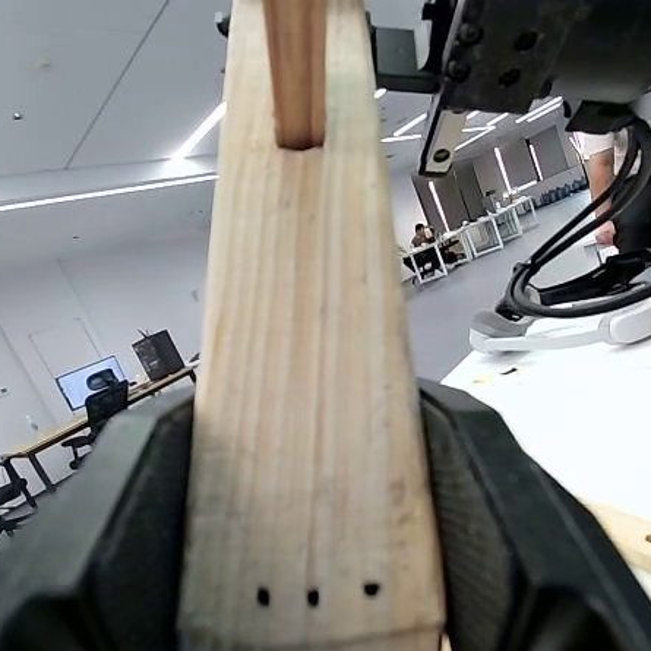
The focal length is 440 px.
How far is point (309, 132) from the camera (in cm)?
10.0
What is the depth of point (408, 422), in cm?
7.5
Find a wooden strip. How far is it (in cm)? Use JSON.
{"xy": [294, 21], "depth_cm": 8.5}
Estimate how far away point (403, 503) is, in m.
0.071
